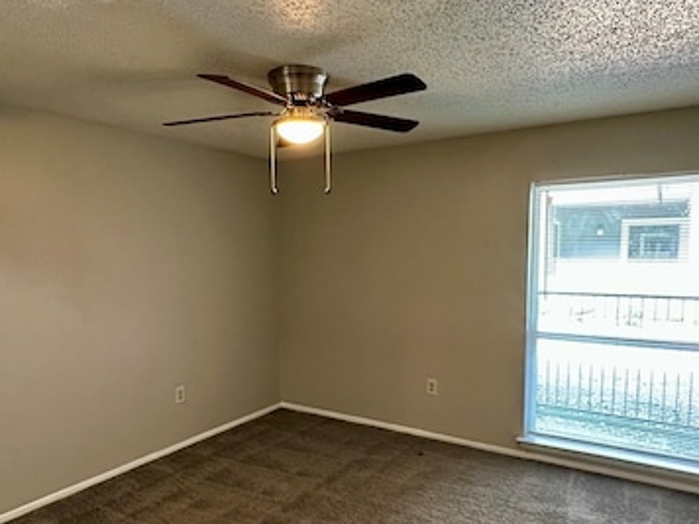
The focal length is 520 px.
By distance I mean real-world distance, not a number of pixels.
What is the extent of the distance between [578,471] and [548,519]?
734 millimetres

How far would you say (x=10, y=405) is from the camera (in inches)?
110

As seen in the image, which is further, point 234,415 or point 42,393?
point 234,415

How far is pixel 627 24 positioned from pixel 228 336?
11.1ft

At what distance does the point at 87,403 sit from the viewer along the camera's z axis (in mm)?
3180

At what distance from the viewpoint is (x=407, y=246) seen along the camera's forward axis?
414 cm

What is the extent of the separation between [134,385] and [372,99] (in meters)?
2.60

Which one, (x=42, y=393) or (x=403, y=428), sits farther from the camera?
(x=403, y=428)

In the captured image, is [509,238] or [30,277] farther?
[509,238]

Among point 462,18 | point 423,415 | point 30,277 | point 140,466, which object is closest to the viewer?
point 462,18

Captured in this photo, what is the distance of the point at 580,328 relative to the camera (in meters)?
3.63

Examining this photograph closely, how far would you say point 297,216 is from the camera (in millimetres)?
4664

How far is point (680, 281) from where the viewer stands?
3314mm

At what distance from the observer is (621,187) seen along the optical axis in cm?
347

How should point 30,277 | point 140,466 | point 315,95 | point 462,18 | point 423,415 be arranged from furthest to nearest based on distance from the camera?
point 423,415 > point 140,466 > point 30,277 > point 315,95 > point 462,18

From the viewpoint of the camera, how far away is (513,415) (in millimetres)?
3698

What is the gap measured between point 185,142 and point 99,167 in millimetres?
732

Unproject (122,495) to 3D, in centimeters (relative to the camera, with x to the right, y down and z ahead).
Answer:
(-138, 143, 301)

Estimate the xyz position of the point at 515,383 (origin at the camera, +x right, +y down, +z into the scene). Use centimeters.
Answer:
(117, 88, 370)

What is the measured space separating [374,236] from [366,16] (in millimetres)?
2525

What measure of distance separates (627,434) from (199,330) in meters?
3.15

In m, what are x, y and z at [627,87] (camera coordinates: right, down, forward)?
(1.38, -0.86, 2.75)

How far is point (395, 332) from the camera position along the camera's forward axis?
4214mm
